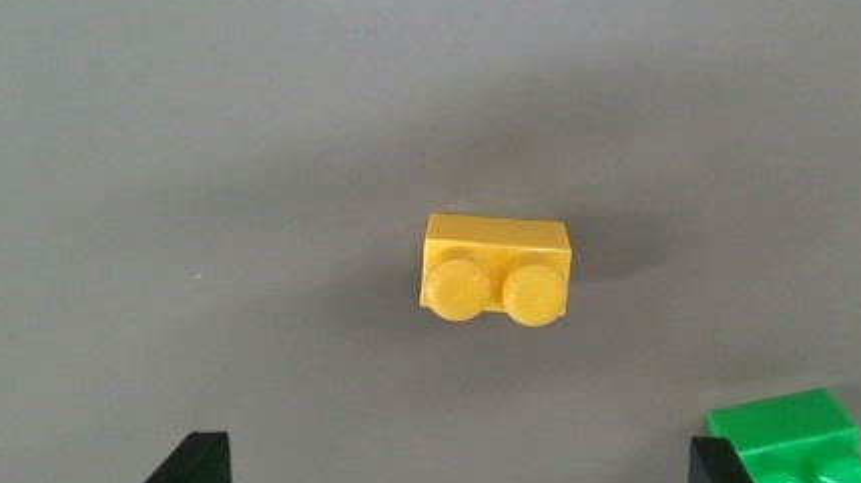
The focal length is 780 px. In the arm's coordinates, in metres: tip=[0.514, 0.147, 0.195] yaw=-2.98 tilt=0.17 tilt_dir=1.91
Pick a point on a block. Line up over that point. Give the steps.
Block: pixel (486, 263)
Going straight down, the gripper lands at: (475, 188)
Gap right in the image ~ 0.005 m
Gap up in the image ~ -0.021 m
Image right, in the arm's axes = (cos(yaw), sin(yaw)) = (cos(-2.98), sin(-2.98)) = (-0.987, -0.161)
Image up, in the arm's axes = (-sin(yaw), cos(yaw)) = (0.161, -0.987)
Move = gap right * image right + gap up * image up = 0.005 * (-0.987, -0.161) + (-0.021) * (0.161, -0.987) = (-0.008, 0.020) m
New position = tip + move = (0.514, 0.147) + (-0.008, 0.020) = (0.506, 0.167) m
Distance to move = sqrt((-0.008)**2 + 0.020**2) = 0.022 m
Already lined up (within 0.02 m)? 0.022 >= 0.02, so no
